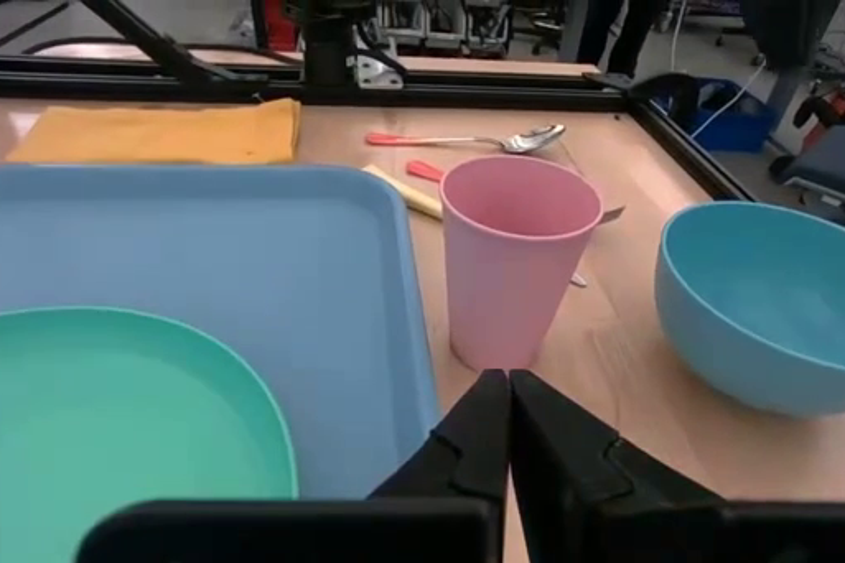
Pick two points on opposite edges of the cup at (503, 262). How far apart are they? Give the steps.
Real size ~ 6.9 cm
Opposite edges: (444, 266), (581, 257)
Size in the image = sqrt((581 - 444)**2 + (266 - 257)**2) = 137 px
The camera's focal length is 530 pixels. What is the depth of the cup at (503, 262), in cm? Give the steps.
Depth = focal length * real size / size in the image = 530 * 6.9 / 137 = 26.7 cm
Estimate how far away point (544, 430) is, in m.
0.075
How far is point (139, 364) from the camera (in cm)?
27.3
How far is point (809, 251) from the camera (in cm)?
33.5
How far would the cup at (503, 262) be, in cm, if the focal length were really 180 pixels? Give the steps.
Depth = focal length * real size / size in the image = 180 * 6.9 / 137 = 9.1 cm
